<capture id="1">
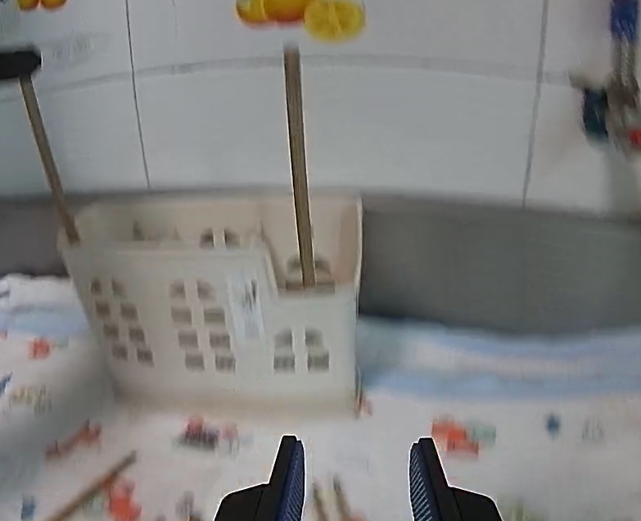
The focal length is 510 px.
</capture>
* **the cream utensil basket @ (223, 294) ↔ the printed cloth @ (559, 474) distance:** 246 millimetres.
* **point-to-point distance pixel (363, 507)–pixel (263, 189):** 271 millimetres.
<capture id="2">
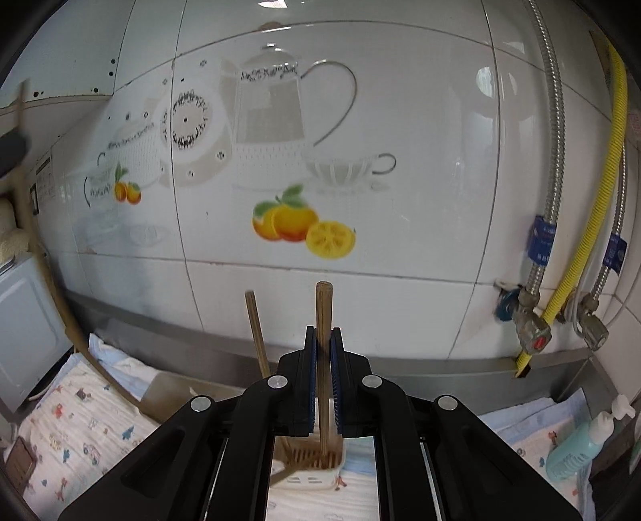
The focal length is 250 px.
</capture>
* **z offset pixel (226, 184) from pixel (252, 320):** 37 millimetres.
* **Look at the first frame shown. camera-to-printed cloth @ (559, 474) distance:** 284 millimetres.
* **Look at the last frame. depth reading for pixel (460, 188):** 185 millimetres.
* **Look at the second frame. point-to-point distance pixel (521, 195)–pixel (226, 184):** 293 millimetres.
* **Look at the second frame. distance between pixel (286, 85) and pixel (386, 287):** 215 millimetres.
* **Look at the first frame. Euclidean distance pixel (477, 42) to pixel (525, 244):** 164 millimetres.
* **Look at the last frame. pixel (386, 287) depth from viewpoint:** 241 millimetres.
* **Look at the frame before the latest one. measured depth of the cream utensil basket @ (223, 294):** 293 millimetres.
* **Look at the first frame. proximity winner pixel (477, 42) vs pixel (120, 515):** Pixel (120, 515).
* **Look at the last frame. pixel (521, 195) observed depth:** 172 millimetres.
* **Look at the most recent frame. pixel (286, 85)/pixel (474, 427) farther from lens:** Pixel (286, 85).
